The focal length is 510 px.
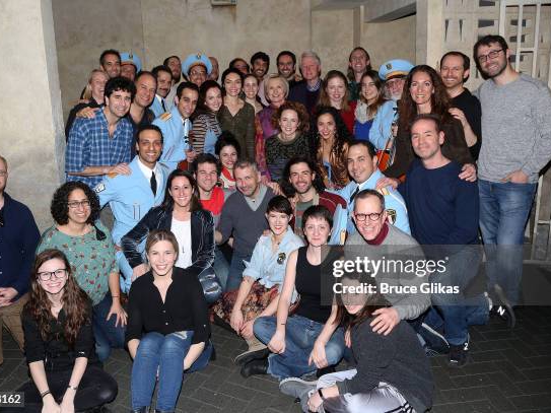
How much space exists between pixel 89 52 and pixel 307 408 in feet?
35.8

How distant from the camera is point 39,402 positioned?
4009 millimetres

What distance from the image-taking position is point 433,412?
4.24 metres

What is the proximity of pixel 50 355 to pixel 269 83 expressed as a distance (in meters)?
4.43

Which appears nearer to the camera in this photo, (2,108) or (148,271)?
(148,271)

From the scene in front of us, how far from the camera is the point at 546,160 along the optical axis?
18.2ft

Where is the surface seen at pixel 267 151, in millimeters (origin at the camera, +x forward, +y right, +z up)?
(6370, -102, 680)

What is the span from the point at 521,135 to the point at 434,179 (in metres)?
1.41

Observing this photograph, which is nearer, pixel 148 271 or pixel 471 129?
pixel 148 271

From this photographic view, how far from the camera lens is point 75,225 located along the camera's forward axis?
191 inches

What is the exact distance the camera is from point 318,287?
4689 millimetres

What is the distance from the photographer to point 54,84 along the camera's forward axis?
19.6 ft

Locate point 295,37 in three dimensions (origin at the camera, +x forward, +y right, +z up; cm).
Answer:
(1300, 51, 429)

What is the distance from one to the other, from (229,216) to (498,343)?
3.11 meters

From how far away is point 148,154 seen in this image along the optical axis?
5473mm

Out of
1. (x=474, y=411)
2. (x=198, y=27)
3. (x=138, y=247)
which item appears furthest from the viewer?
(x=198, y=27)

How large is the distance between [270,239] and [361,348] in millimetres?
1859

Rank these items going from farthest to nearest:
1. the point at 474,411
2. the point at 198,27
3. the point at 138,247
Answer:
the point at 198,27 > the point at 138,247 > the point at 474,411

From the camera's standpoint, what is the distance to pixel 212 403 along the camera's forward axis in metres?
4.41

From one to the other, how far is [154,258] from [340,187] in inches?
92.3

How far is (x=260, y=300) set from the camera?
5.16m

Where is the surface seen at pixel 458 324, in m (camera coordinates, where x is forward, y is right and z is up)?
(4.92, 1.74, -1.12)

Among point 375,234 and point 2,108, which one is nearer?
point 375,234
